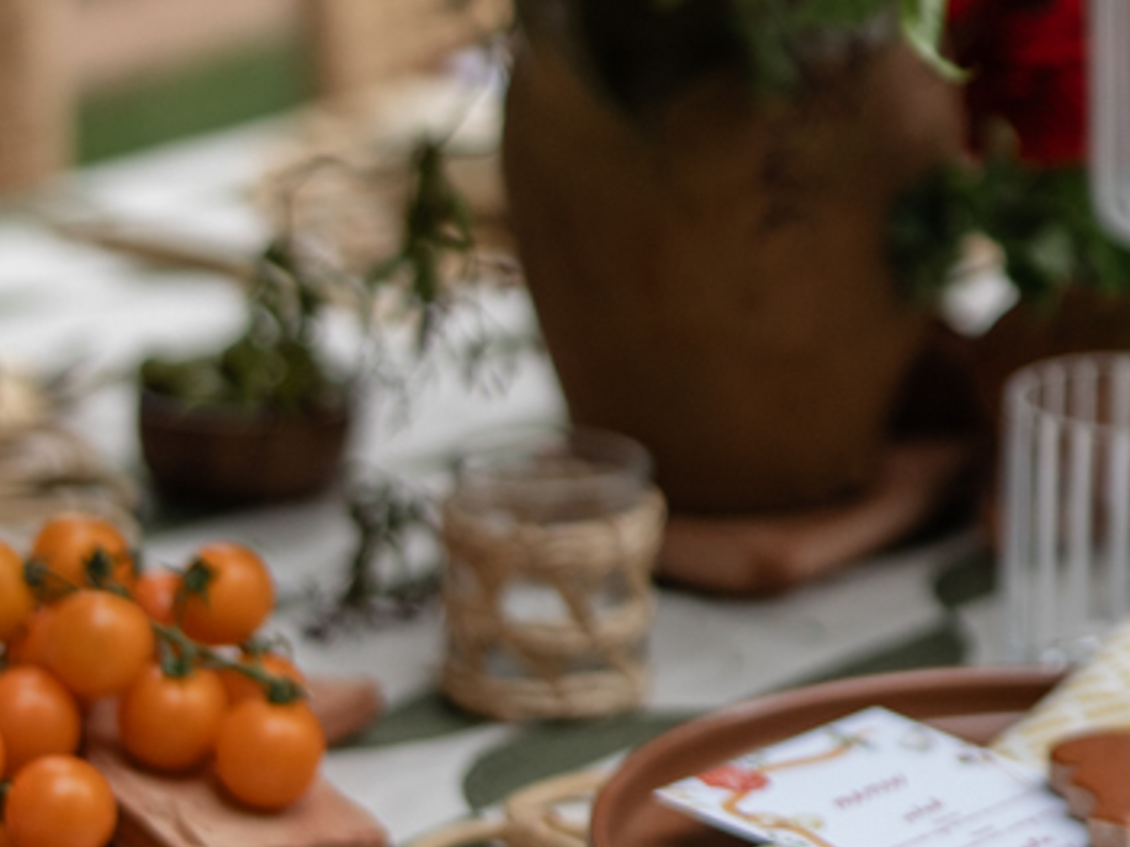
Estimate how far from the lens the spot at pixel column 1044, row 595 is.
1603 mm
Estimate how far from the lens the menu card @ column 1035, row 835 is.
1447 mm
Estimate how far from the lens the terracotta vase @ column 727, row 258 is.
1664 mm
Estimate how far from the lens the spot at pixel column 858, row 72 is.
1672 mm
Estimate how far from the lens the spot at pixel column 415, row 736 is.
1571 mm
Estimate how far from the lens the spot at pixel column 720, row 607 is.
1670 mm
